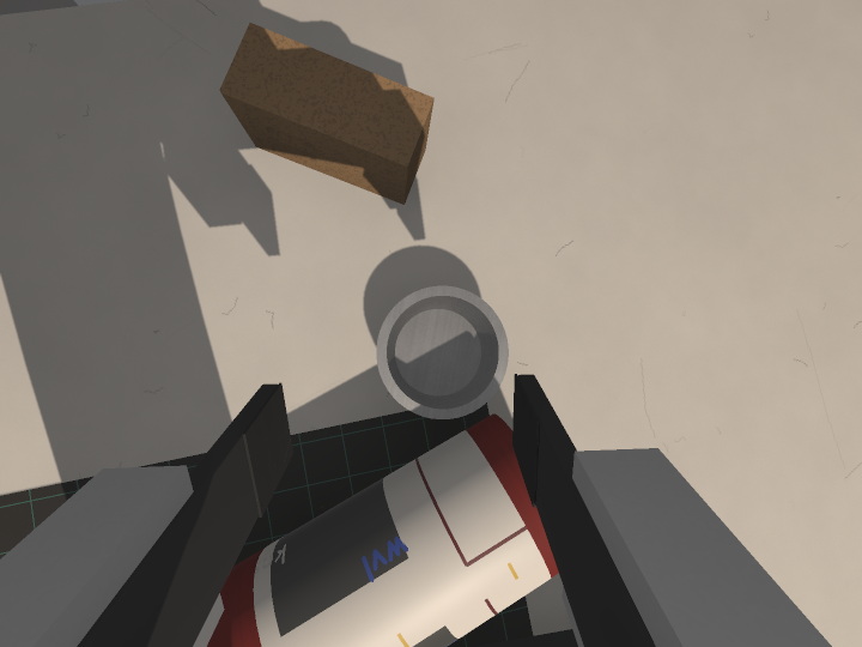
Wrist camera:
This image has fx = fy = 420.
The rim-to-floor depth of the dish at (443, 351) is 2.0 cm.
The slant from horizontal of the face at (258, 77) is 0°.
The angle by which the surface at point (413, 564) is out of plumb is 70°.
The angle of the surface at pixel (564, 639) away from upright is 0°.
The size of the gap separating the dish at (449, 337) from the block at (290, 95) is 4.9 cm.
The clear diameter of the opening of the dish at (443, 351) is 5.1 cm.
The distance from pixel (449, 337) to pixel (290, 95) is 12.7 cm.
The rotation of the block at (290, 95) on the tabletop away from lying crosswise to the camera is 20°.
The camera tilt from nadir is 7°.
